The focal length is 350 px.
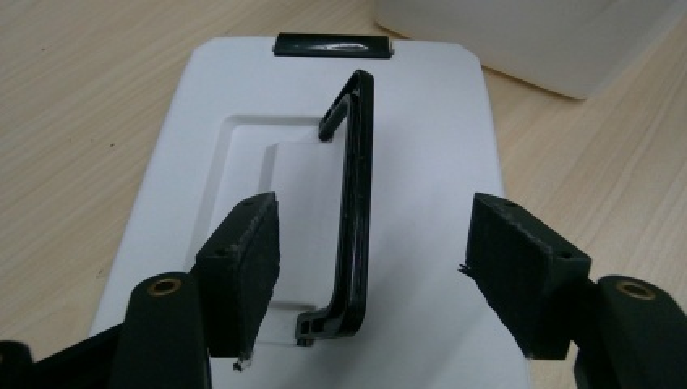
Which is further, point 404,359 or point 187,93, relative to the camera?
point 187,93

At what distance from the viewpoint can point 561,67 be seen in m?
0.200

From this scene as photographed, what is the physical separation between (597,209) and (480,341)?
107 mm

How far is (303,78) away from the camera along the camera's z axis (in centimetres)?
19.9

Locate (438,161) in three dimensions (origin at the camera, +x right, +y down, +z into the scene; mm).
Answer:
(47, -17, 175)

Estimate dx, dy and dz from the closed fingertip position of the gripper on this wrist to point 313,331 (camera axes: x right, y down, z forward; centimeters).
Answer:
(-2.0, 4.1, 1.0)

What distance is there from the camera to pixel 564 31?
7.19 inches

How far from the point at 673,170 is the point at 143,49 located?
34.6 centimetres

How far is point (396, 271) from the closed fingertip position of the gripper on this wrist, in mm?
50

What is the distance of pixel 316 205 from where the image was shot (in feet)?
0.544

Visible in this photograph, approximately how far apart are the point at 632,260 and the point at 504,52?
133mm

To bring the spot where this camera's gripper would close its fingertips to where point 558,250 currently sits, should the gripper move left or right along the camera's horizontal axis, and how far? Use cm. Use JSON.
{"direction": "right", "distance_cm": 3.4}

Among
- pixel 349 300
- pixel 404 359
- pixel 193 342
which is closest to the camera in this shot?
pixel 193 342

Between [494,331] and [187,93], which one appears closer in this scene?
[494,331]

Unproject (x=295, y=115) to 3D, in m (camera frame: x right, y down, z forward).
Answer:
(-0.026, -0.042, 0.188)

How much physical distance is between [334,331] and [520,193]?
137 millimetres

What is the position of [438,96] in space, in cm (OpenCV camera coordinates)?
(5.1, -5.3, 19.1)

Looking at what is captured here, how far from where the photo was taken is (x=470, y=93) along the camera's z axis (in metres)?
0.191

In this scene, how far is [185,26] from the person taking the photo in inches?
10.27

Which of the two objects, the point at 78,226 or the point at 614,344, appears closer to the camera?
the point at 614,344

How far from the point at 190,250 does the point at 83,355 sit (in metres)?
0.103

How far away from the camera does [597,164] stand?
19.9cm

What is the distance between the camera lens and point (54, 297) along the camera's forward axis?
177mm

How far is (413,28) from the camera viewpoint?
0.231m

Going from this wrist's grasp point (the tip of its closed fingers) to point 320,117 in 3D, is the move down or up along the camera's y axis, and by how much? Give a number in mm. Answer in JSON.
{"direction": "up", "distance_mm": 48}

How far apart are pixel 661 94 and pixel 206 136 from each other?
10.87 inches

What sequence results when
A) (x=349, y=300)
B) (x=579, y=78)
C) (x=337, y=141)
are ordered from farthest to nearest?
1. (x=579, y=78)
2. (x=337, y=141)
3. (x=349, y=300)
